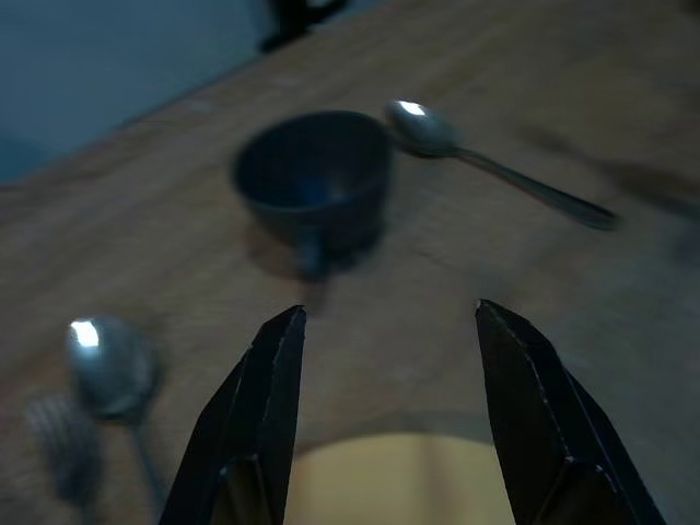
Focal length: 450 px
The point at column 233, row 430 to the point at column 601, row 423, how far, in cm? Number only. 5.9
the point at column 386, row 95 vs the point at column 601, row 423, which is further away point at column 386, row 95
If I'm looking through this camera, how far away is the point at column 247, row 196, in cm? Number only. 24.7
